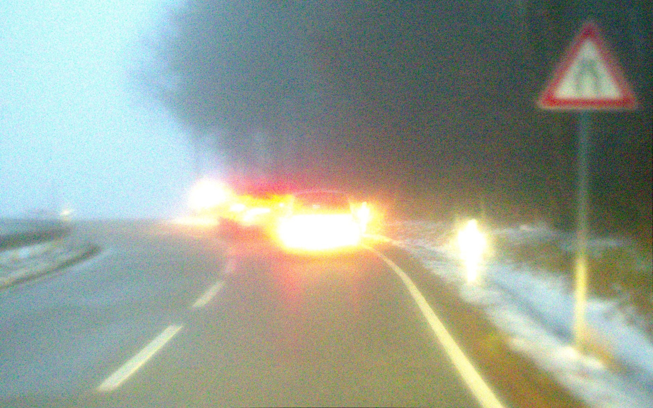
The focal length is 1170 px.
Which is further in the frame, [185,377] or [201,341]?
[201,341]

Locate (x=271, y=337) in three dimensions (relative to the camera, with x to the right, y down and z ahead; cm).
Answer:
(-52, 136, 1156)

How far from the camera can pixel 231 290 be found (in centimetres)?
1711

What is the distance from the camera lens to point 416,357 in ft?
33.8

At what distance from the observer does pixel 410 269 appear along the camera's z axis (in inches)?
789

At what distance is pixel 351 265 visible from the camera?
2234 centimetres

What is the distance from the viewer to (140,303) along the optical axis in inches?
602

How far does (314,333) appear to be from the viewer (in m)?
12.0

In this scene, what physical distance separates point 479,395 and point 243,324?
15.6 feet

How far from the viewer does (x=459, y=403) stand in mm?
8075

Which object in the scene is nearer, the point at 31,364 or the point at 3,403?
the point at 3,403

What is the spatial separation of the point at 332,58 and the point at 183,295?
2853cm

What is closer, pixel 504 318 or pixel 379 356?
pixel 379 356

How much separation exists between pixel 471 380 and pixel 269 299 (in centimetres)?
662

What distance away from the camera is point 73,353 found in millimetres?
10699

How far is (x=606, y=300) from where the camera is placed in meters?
17.3

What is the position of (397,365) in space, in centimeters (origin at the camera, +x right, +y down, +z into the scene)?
(62, 140, 996)

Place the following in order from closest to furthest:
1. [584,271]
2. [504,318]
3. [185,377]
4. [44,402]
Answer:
[44,402]
[185,377]
[504,318]
[584,271]

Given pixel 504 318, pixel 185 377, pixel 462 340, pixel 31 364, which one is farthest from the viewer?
pixel 504 318

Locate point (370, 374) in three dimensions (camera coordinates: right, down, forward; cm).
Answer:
(37, 140, 944)

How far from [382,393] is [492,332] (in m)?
3.27

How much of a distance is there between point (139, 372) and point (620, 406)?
154 inches

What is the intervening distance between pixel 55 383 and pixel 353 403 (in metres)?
2.44
